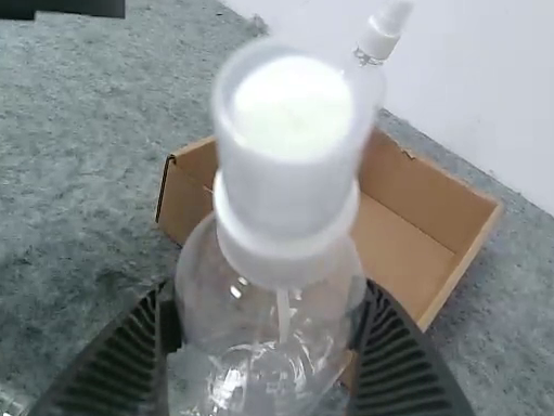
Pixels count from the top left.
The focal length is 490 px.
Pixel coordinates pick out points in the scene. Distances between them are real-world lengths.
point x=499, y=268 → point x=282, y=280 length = 318 mm.
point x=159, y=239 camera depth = 289 mm.
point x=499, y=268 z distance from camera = 367 mm.
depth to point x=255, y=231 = 84 mm.
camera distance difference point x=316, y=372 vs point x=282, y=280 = 23 mm.
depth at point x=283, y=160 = 66 mm.
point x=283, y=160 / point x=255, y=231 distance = 22 mm.
